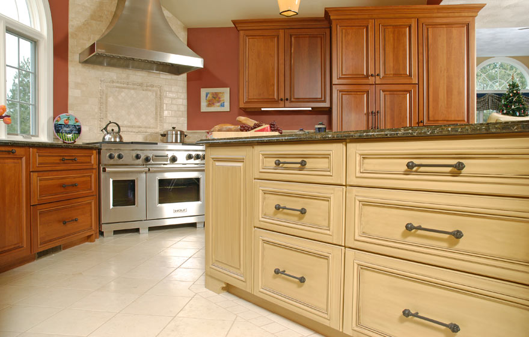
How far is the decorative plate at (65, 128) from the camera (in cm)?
350.0
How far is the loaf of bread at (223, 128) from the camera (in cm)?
206.4
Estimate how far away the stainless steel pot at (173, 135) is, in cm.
418.8
